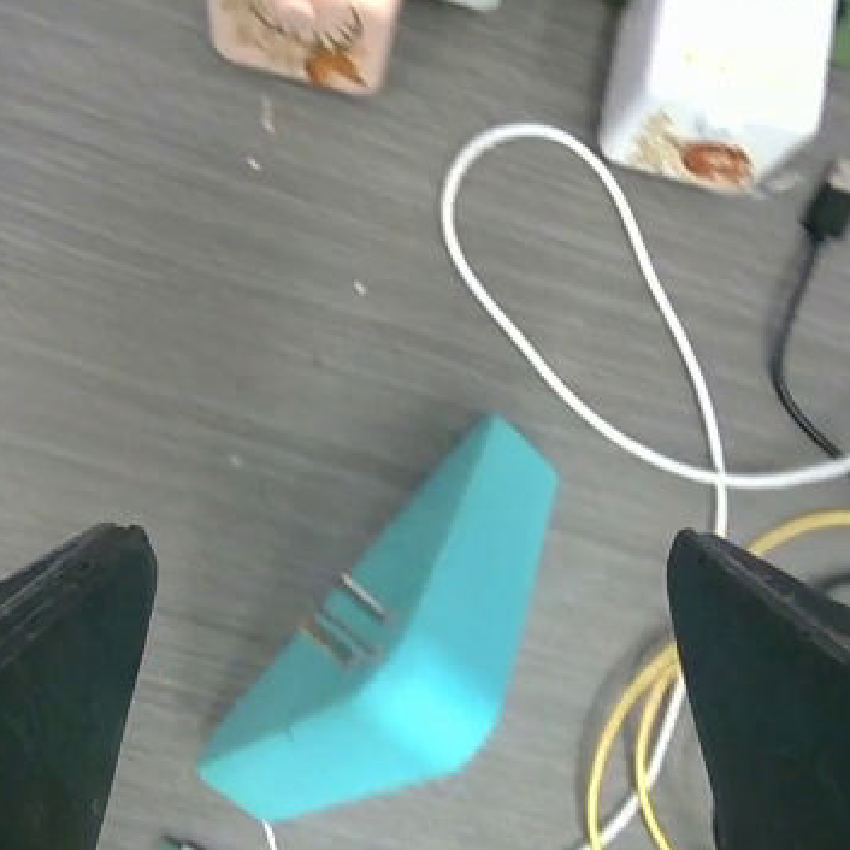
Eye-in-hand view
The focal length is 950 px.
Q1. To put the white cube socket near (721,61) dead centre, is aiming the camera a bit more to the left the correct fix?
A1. No

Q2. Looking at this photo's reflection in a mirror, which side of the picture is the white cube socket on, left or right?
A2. Left

